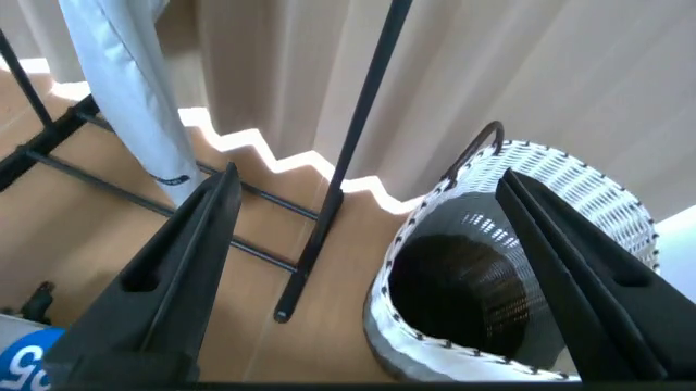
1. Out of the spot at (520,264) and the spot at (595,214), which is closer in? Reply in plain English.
The spot at (595,214) is closest.
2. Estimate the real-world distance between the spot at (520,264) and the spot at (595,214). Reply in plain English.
Around 21 cm, point to point.
